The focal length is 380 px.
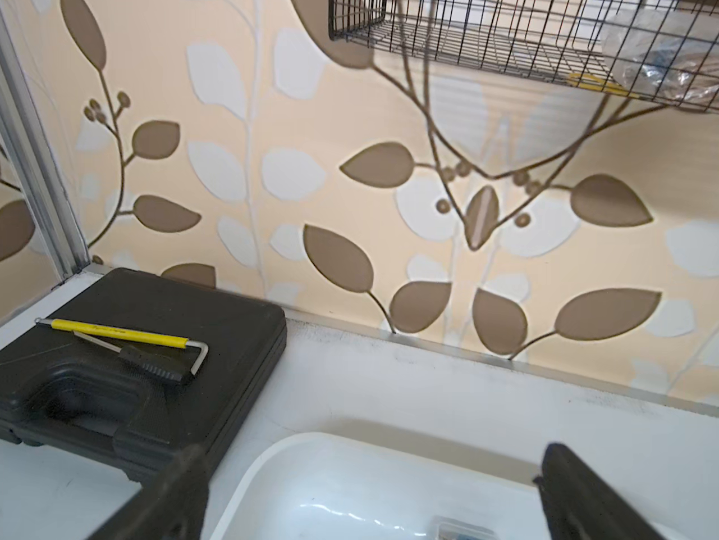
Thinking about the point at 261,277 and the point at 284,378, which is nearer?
the point at 284,378

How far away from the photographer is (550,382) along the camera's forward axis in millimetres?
465

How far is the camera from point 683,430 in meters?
0.418

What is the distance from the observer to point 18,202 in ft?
1.807

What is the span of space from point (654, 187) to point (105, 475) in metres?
0.588

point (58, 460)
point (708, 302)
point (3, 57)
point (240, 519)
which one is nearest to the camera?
point (240, 519)

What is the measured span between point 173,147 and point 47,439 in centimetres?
32.2

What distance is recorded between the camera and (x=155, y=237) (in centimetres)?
57.6

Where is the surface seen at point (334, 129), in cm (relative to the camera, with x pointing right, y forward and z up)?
(-2.7, 42.1, 14.9)

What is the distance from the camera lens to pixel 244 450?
38.6 cm

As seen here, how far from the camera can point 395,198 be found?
0.442 m

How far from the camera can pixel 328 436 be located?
0.317 metres

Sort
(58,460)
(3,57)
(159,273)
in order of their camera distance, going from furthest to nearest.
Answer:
(159,273) → (3,57) → (58,460)

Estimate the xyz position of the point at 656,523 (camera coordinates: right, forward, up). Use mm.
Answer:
(270, 342, -214)

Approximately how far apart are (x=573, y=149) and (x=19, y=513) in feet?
1.922

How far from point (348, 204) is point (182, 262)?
292 mm

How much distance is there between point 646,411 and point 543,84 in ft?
1.208

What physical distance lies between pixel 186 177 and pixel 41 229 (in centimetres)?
27.3

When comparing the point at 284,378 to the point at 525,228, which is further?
the point at 284,378

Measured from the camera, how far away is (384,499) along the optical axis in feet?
1.081

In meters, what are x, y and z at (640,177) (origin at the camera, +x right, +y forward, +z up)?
(0.280, 0.364, 0.087)

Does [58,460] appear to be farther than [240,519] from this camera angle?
Yes

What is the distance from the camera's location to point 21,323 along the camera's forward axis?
1.676ft
